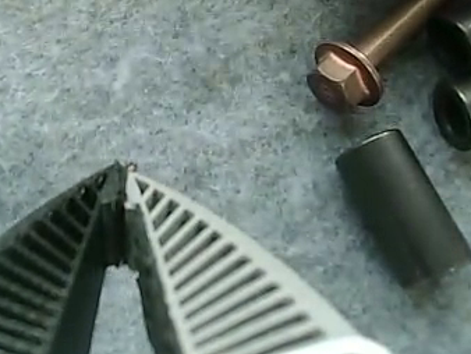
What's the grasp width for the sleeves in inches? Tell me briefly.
I'd say 0.7 inches.
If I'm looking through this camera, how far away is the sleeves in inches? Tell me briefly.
The sleeves sits about 5.7 inches away.
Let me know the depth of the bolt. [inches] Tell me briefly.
Approximately 6.5 inches.
